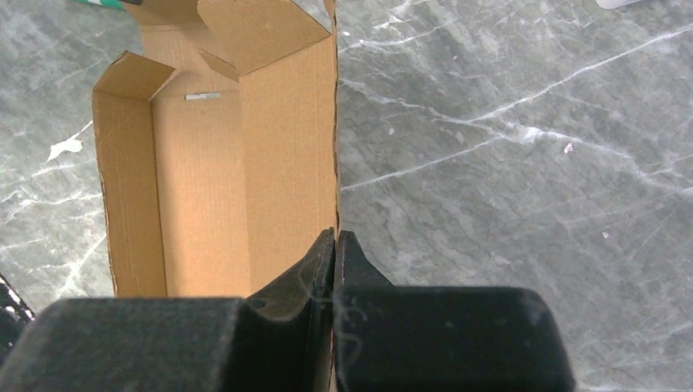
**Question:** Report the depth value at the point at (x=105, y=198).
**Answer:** Roughly 9.7 in.

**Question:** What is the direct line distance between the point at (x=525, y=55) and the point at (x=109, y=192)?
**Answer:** Roughly 12.9 in.

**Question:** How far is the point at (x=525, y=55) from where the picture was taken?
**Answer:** Roughly 10.8 in.

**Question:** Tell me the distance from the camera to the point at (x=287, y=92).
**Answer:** Roughly 7.8 in.

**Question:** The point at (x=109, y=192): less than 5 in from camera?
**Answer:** Nope.

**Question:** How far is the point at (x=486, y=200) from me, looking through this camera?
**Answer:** Roughly 11.2 in.

